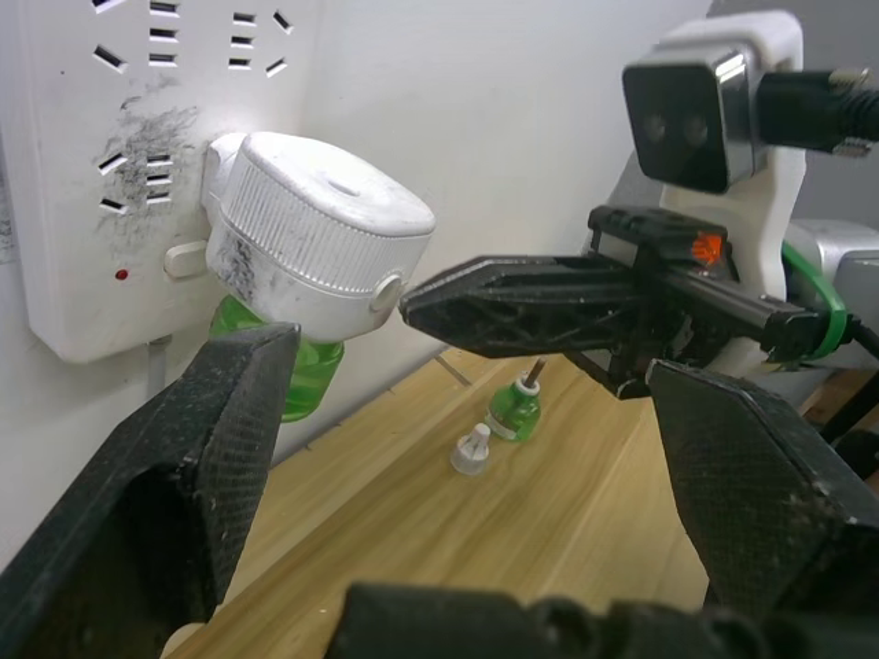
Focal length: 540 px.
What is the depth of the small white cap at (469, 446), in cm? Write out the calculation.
Real span ~ 3.7 cm
Edges: (467, 474), (472, 428)
Span in pixels = sqrt((472 - 467)**2 + (474 - 428)**2) = 46 px
Distance = focal length * real span / span in pixels = 540 * 3.7 / 46 = 43.4 cm
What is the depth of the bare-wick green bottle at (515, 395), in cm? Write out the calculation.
Real span ~ 3.9 cm
Edges: (497, 390), (540, 404)
Span in pixels = sqrt((540 - 497)**2 + (404 - 390)**2) = 45 px
Distance = focal length * real span / span in pixels = 540 * 3.9 / 45 = 46.8 cm
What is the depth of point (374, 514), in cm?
36.1
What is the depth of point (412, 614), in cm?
4.4
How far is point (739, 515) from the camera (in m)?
0.07
